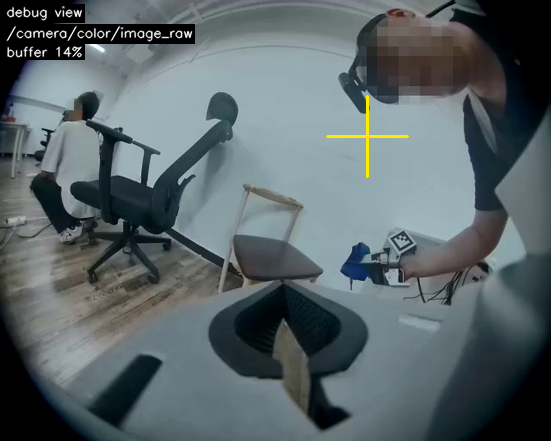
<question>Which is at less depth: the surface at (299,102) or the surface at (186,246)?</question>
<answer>The surface at (299,102), it seems.</answer>
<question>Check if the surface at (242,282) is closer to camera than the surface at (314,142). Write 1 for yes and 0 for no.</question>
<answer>0</answer>
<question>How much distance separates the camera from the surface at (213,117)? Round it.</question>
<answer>It's about 63cm away.</answer>
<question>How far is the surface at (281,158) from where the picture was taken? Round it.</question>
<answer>Somewhere near 82cm.</answer>
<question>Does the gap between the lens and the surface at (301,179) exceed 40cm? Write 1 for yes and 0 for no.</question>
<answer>1</answer>
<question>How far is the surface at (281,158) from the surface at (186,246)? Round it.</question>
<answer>Somewhere around 108cm.</answer>
